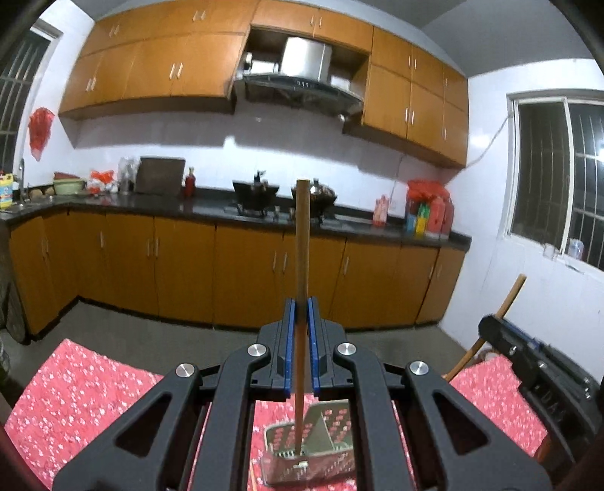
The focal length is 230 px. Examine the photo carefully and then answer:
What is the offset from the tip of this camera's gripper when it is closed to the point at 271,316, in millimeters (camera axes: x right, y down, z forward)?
(-190, 424, 1318)

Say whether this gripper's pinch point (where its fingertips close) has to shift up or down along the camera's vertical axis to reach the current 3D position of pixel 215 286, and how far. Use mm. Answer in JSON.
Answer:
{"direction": "down", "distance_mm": 210}

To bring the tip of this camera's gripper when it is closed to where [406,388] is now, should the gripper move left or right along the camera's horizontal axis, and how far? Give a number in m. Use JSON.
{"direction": "right", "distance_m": 0.036}

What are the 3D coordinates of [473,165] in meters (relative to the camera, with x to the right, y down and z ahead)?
(1.545, -0.718, 1.589)

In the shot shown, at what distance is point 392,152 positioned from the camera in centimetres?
189.5

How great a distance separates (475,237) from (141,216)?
2.440 m

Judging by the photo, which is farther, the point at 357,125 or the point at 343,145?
the point at 343,145

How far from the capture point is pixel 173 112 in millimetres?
1456

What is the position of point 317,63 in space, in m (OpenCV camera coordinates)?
(0.112, -1.301, 1.290)

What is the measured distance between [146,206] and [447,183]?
2.519 meters

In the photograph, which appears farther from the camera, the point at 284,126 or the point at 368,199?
the point at 368,199

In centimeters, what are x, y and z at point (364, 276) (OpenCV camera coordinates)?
(41.6, 20.3, 149.6)

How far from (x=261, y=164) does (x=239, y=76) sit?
0.721 meters

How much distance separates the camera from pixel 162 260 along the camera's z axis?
1202mm

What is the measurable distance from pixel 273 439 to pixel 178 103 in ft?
6.065

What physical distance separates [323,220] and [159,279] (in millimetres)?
1143

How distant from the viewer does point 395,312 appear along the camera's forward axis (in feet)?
5.426

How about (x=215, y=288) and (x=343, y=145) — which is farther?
(x=343, y=145)

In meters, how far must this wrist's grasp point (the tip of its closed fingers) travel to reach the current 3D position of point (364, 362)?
0.063

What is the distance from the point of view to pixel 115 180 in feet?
4.729

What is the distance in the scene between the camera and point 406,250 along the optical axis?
151.3cm

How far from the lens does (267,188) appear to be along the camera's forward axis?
1404mm

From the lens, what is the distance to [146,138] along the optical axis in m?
1.459

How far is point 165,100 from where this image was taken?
1.184m

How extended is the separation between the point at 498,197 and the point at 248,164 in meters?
2.031
